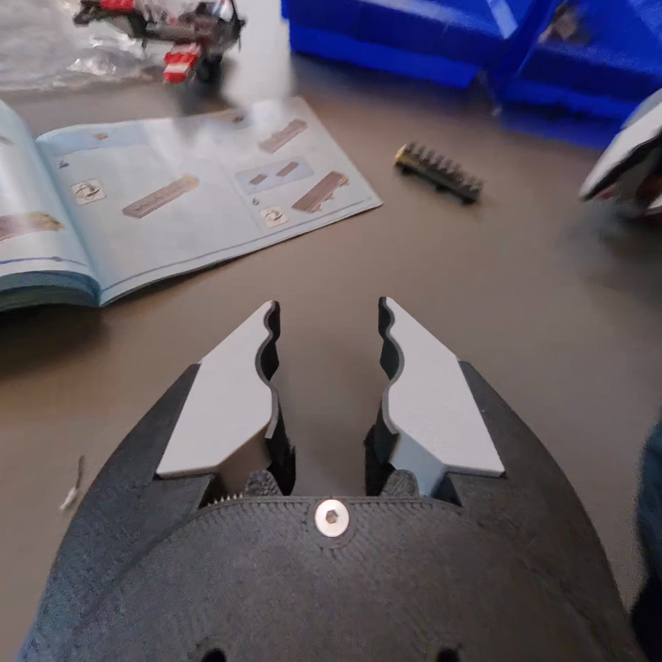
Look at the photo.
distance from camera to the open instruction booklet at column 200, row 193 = 0.187 m
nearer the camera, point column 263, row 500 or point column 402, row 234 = point column 263, row 500
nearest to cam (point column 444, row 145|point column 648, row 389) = point column 648, row 389
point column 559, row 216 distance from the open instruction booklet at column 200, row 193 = 0.301 m
